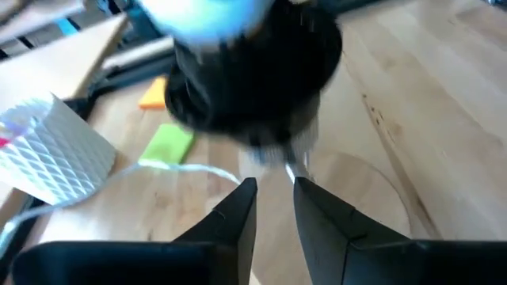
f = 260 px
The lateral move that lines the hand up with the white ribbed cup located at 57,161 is 27 cm to the left.
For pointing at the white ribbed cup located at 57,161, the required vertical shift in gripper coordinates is down.
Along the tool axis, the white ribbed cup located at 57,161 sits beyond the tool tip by 20 cm.
